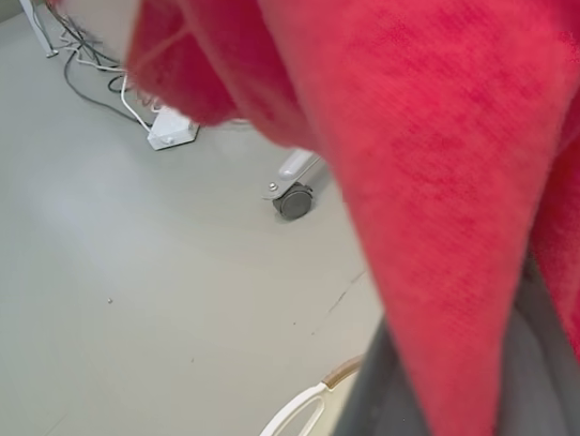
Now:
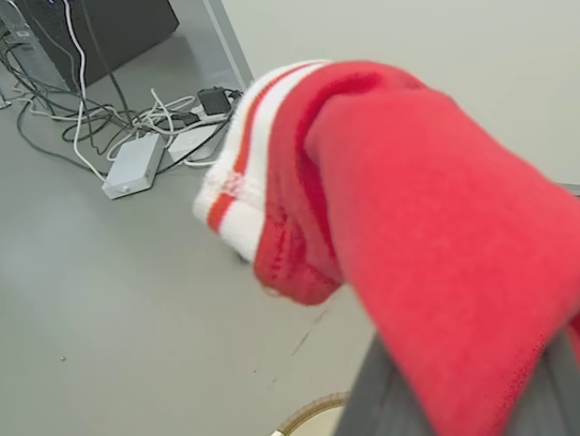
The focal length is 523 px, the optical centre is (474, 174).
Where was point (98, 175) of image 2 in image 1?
[144, 126]
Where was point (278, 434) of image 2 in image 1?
[323, 385]
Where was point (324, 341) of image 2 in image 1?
[362, 299]
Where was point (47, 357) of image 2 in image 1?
[94, 299]
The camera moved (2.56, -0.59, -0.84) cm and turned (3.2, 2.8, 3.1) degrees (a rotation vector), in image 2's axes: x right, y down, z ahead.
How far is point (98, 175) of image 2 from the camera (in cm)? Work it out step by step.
In image 1: (144, 126)
Lens distortion: small
Corrected for the turn = (144, 126) rotated by (-3.2, -2.8, -3.1) degrees = (107, 173)
Disparity in x = 107 - 98 = 9 px, too small to triangulate
Estimated depth: about 119.4 cm
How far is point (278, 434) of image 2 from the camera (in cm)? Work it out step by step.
In image 1: (323, 385)
Lens distortion: small
Corrected for the turn = (323, 385) rotated by (-3.2, -2.8, -3.1) degrees = (304, 432)
Disparity in x = 304 - 278 = 26 px
Pixels from centre = 304 - 474 = -170 px
Depth = (focal length * move right - pixels from centre * move ahead) / disparity = (523 * 2.56 - (-170) * (-0.84)) / 26 = (1338.88 - 142.8) / 26 = 1196.08 / 26 = 46.0 cm
